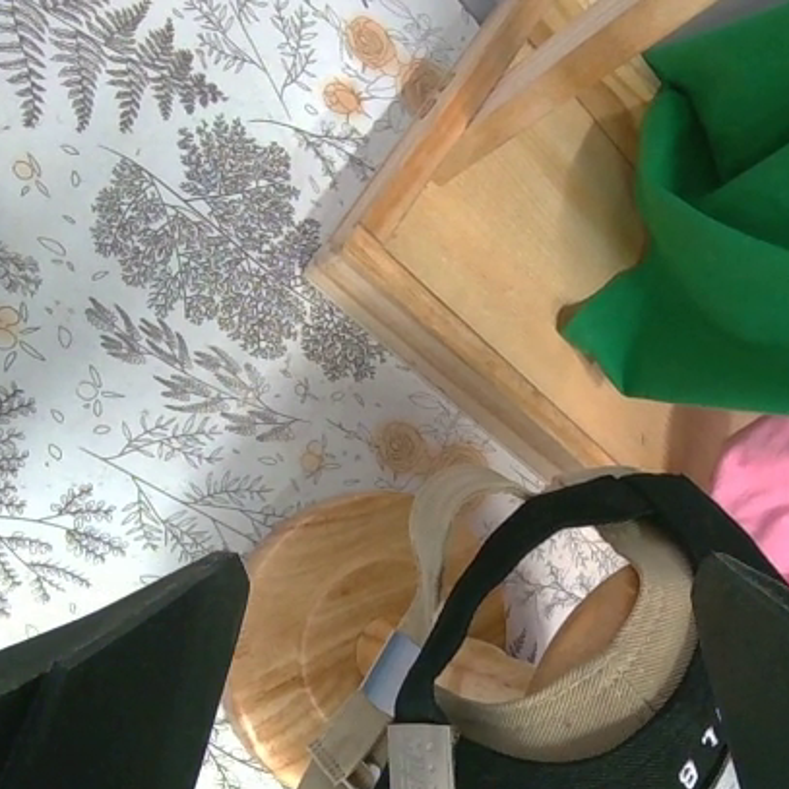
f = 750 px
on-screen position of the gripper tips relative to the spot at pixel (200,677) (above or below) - Above.
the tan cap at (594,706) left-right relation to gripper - Right.
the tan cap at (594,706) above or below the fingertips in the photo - Below.
